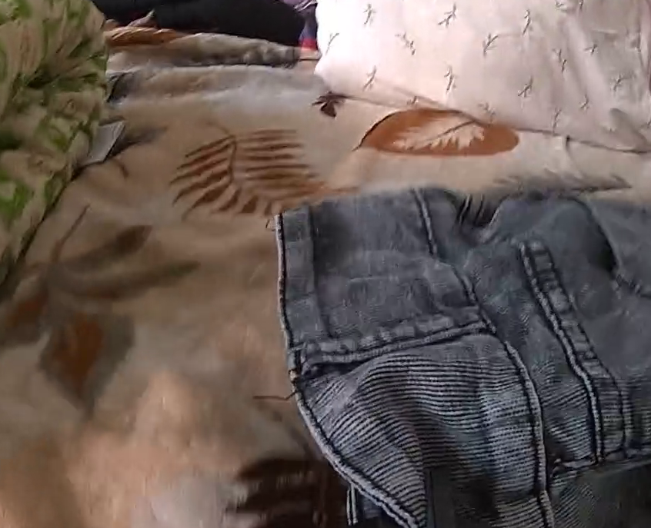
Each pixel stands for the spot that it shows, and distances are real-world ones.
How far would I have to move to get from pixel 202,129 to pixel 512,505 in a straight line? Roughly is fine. 0.38 m
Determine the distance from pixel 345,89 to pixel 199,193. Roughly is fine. 0.22 m
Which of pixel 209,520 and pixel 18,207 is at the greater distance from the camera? pixel 18,207
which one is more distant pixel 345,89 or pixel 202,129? pixel 345,89
